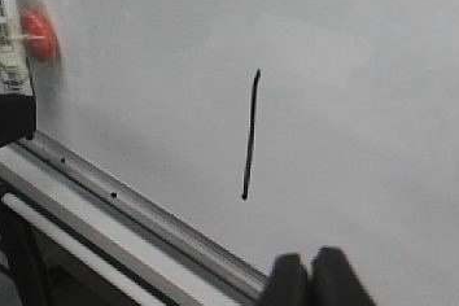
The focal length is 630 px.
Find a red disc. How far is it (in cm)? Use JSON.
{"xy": [40, 43], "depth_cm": 34.0}
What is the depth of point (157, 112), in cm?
32.2
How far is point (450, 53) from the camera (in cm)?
21.2
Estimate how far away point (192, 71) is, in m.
0.291
